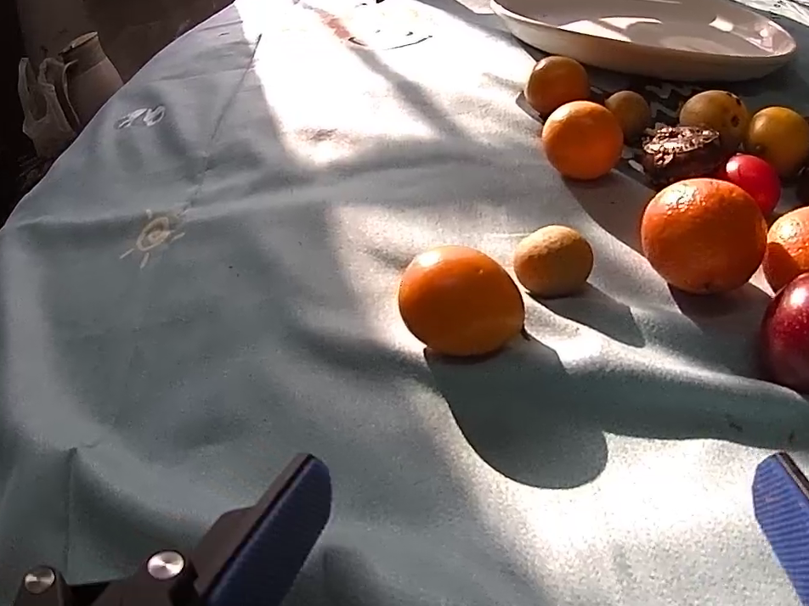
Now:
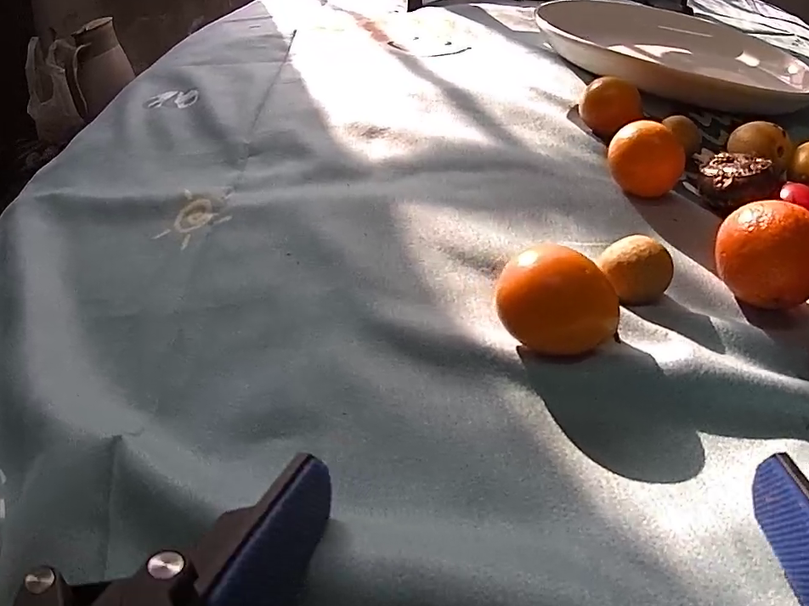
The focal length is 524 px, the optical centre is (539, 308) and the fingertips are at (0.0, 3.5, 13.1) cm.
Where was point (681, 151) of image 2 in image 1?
[619, 129]
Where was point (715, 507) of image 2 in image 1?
[603, 516]
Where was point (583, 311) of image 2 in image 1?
[482, 311]
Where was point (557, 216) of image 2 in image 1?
[488, 207]
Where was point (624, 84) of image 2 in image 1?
[570, 63]
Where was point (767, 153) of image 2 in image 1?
[718, 124]
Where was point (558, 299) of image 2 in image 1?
[455, 300]
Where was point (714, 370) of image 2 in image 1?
[622, 367]
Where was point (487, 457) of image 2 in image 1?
[384, 461]
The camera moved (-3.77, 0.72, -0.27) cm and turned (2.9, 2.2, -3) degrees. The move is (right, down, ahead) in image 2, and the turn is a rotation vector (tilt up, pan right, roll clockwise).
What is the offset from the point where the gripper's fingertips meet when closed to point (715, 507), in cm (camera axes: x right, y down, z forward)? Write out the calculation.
In image 1: (603, 516)
Lens distortion: too large to triangulate
Estimated depth ≈ 12.6 cm
Right of the camera ≈ 4.7 cm
Down from the camera ≈ 5.3 cm
From the fingertips = (right, down, depth) - fingertips = (4.7, 5.3, 12.6) - (0.0, 3.5, 13.1) = (4.7, 1.8, -0.5) cm
If I closed now, would that point be between the fingertips? maybe
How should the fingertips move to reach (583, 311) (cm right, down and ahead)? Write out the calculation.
In image 1: (482, 311)
Lens distortion: small
Without the rotation = (482, 311) rotated by (-2.9, -2.2, 3) degrees = (461, 334)
Parallax in x = 461 - 583 = -122 px
Pixels from centre = 461 - 539 = -78 px
Depth = (focal length × move right - pixels from centre × move ahead) / parallax = (524 × (-3.77) - (-78) × (-0.27)) / (-122) = (-1975.48 - 21.06) / (-122) = -1996.54 / (-122) = 16.4 cm
Right of the camera = (x - centre x) × depth / focal length = (583 - 539) × 16.4 / 524 = 1.4 cm
Down from the camera = (y - centre y) × depth / focal length = (311 - 308) × 16.4 / 524 = 0.1 cm
From the fingertips = (right, down, depth) - fingertips = (1.4, 0.1, 16.4) - (0.0, 3.5, 13.1) = (1.4, -3.4, 3.3) cm
If I closed now, would that point be between the fingertips? no
